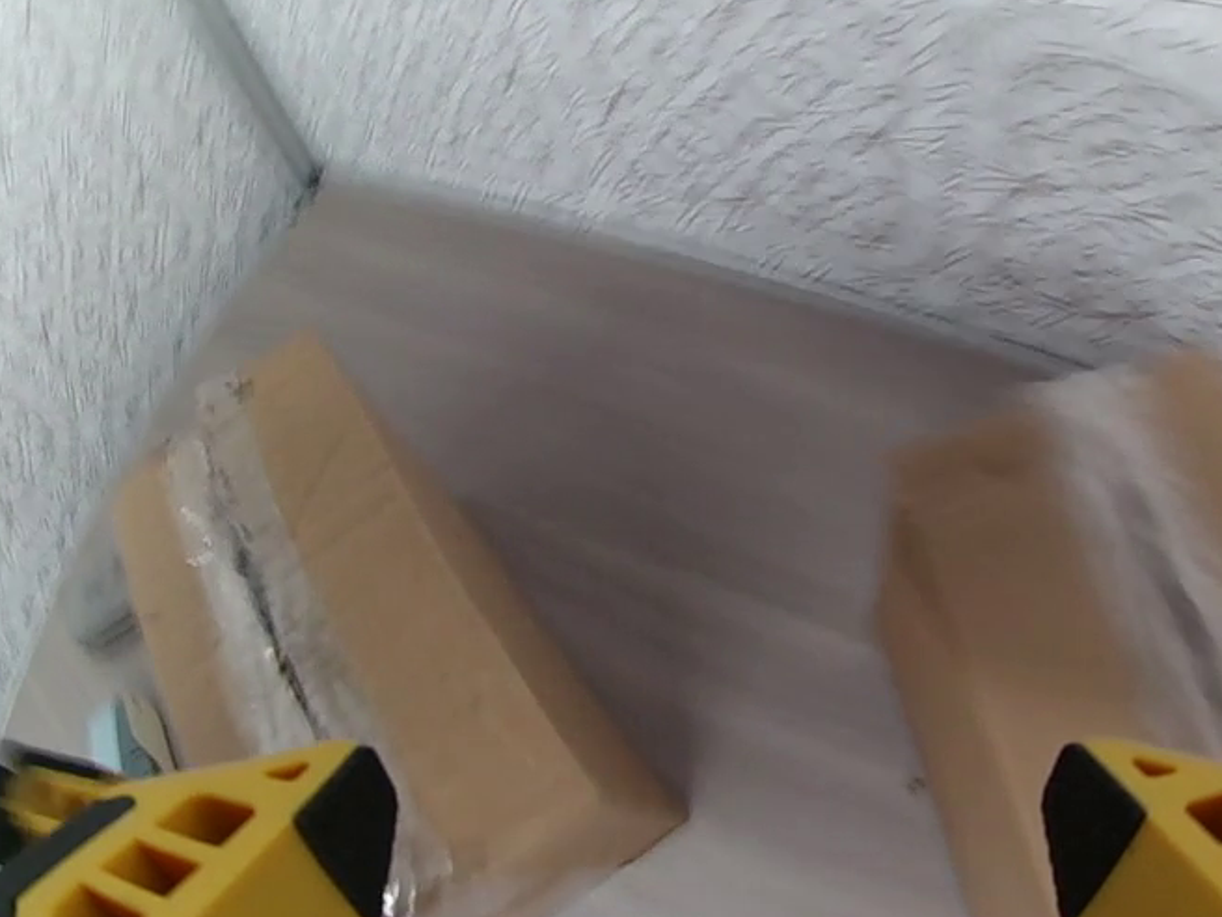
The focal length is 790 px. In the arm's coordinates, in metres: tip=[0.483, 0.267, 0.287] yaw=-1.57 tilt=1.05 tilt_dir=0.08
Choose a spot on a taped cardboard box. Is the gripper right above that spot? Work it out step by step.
Taped cardboard box: at (319, 599)
Spot straight below the gripper: (816, 832)
Error right in the image ~ -0.155 m
Error up in the image ~ 0.064 m
Image right, in the arm's axes = (cos(yaw), sin(yaw)) = (cos(-1.57), sin(-1.57)) = (0.001, -1.000)
Image up, in the arm's axes = (-sin(yaw), cos(yaw)) = (1.000, 0.001)
Move = error right * image right + error up * image up = -0.155 * (0.001, -1.000) + 0.064 * (1.000, 0.001) = (0.064, 0.155) m
Target = tip + move = (0.483, 0.267) + (0.064, 0.155) = (0.547, 0.422) m
Length of the move = sqrt(0.064**2 + 0.155**2) = 0.168 m
Lined up (within 0.02 m)? 0.168 >= 0.02, so no
